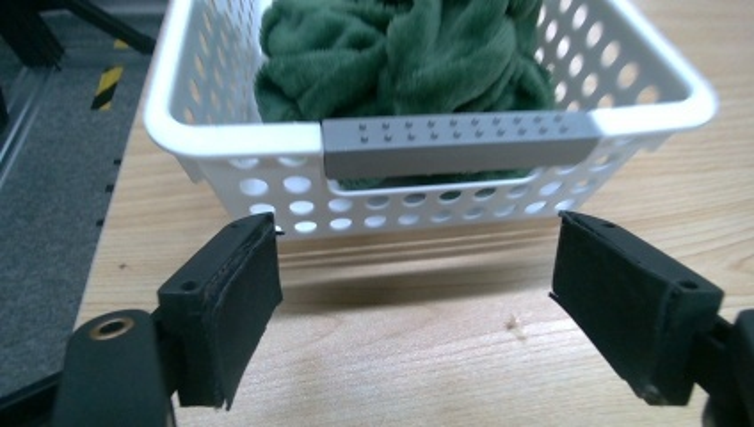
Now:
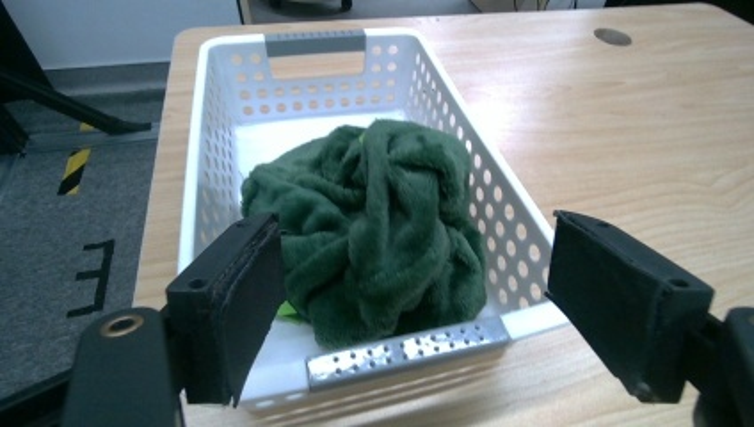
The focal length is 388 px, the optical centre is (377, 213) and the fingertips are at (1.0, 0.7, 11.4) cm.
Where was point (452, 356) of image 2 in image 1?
[520, 144]
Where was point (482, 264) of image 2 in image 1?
[551, 99]
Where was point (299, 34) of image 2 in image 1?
out of view
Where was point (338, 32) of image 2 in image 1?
out of view
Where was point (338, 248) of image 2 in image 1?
[373, 53]
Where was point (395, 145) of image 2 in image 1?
out of view
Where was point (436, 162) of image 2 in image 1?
out of view
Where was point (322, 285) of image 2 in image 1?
[350, 102]
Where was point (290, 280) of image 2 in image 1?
[311, 96]
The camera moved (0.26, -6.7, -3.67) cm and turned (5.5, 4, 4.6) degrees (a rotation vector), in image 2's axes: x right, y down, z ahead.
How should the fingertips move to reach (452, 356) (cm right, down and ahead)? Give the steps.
Same point in image 1: (520, 144)
Lens distortion: small
With the camera's turn undone = (520, 144) rotated by (-5.5, -4, -4.6) degrees = (484, 173)
Parallax in y = 173 - 356 = -183 px
Pixels from centre = 173 - 213 = -40 px
Depth = (focal length * move down - pixels from centre * move ahead) / parallax = (388 * (-6.7) - (-40) * (-3.67)) / (-183) = (-2599.6 - 146.8) / (-183) = -2746.4 / (-183) = 15.0 cm
Right of the camera = (x - centre x) * depth / focal length = (452 - 377) * 15.0 / 388 = 2.9 cm
Down from the camera = (y - centre y) * depth / focal length = (356 - 213) * 15.0 / 388 = 5.5 cm
Offset = (right, down, depth) - fingertips = (2.9, 5.5, 15.0) - (1.0, 0.7, 11.4) = (1.9, 4.8, 3.6) cm
Between the fingers? no
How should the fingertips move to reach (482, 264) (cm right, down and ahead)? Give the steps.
Same point in image 1: (551, 99)
Lens distortion: small
With the camera's turn undone = (551, 99) rotated by (-5.5, -4, -4.6) degrees = (508, 129)
Parallax in y = 129 - 264 = -135 px
Pixels from centre = 129 - 213 = -84 px
Depth = (focal length * move down - pixels from centre * move ahead) / parallax = (388 * (-6.7) - (-84) * (-3.67)) / (-135) = (-2599.6 - 308.28) / (-135) = -2907.88 / (-135) = 21.5 cm
Right of the camera = (x - centre x) * depth / focal length = (482 - 377) * 21.5 / 388 = 5.8 cm
Down from the camera = (y - centre y) * depth / focal length = (264 - 213) * 21.5 / 388 = 2.8 cm
Offset = (right, down, depth) - fingertips = (5.8, 2.8, 21.5) - (1.0, 0.7, 11.4) = (4.8, 2.1, 10.1) cm
Between the fingers? no
